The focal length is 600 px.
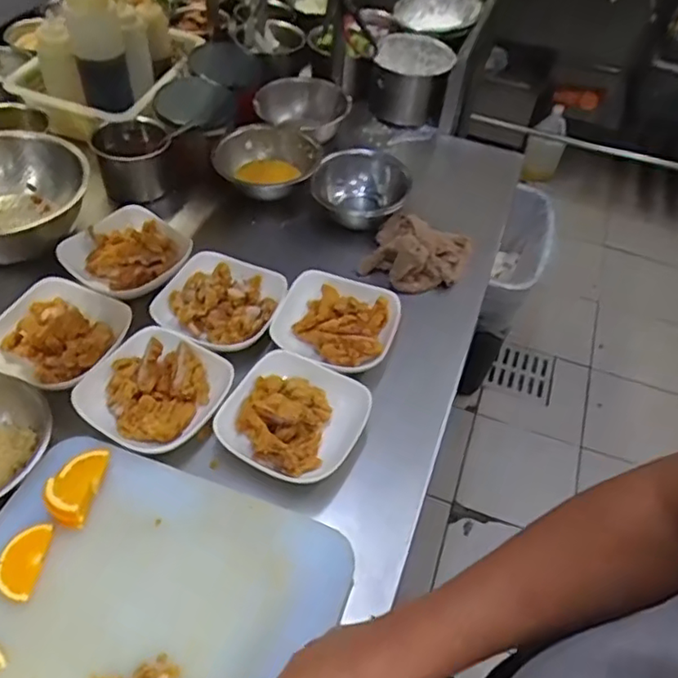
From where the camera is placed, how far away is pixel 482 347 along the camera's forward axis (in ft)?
5.338

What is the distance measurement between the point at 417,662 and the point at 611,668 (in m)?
0.155

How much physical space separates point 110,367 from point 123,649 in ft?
0.993

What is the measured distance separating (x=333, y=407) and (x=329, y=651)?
286 mm

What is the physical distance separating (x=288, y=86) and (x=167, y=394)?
0.694 metres

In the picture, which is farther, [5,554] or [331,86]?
[331,86]

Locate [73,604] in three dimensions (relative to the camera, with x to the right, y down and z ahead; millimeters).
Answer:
(-243, 243, 554)

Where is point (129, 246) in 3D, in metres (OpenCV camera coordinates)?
(-0.291, -0.129, 0.839)

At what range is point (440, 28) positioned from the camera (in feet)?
4.171

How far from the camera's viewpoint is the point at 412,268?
0.865 metres

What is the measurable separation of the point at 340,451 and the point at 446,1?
1.220 m

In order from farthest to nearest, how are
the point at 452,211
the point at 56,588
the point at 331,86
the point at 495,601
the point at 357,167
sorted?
1. the point at 452,211
2. the point at 331,86
3. the point at 357,167
4. the point at 56,588
5. the point at 495,601

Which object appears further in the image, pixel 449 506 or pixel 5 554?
pixel 449 506

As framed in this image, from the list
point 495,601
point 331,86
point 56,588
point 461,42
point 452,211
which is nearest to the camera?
point 495,601

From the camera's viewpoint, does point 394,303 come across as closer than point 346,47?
Yes

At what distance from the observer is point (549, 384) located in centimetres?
192.3

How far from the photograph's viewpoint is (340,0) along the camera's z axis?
3.540 feet

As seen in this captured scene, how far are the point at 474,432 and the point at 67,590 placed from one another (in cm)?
145.8

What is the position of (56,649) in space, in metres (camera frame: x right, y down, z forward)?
(-0.248, 0.272, 0.530)

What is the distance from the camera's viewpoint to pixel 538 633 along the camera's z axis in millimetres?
415

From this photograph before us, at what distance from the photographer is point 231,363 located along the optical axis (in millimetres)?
722

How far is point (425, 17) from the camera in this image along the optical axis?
4.514 feet

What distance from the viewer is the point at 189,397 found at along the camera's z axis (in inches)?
27.55
